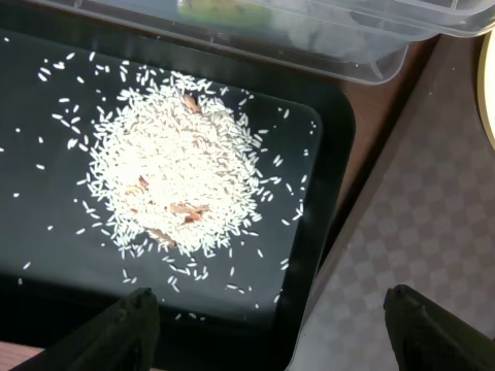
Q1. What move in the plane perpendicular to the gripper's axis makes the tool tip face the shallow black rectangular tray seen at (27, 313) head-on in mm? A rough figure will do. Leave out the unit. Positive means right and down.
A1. (-160, 100)

